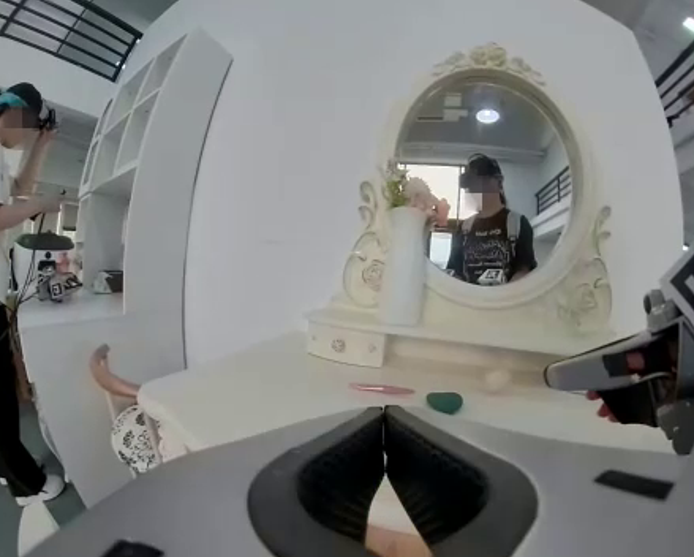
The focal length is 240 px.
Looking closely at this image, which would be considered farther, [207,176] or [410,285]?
[207,176]

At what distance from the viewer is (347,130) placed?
2.046 feet

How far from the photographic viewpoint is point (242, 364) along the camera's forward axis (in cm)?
42.0

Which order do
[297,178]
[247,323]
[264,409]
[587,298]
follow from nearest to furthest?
1. [264,409]
2. [587,298]
3. [297,178]
4. [247,323]

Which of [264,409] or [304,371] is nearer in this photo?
[264,409]

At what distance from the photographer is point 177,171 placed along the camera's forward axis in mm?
807

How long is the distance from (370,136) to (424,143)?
144mm

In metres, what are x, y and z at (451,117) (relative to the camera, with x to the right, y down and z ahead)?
(0.258, -0.428, 0.526)

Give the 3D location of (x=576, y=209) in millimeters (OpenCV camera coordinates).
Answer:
(521, -173, 395)

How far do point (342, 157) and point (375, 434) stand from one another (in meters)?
0.671

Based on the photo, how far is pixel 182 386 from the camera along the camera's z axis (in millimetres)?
311

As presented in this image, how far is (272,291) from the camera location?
2.342 ft

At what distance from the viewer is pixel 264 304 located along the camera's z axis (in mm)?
726

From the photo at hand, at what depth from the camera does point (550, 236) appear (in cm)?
43.3

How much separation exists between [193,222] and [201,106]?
486 millimetres

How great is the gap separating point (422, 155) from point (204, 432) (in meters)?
0.685

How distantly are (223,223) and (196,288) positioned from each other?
27.5cm

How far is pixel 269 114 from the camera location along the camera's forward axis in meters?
0.743

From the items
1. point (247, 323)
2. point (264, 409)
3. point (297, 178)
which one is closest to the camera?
point (264, 409)

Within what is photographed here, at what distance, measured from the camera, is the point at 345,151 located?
2.047ft

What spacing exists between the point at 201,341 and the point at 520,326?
1.053m

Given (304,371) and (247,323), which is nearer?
(304,371)

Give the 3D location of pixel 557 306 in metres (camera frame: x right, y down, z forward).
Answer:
(0.466, 0.056, 0.408)
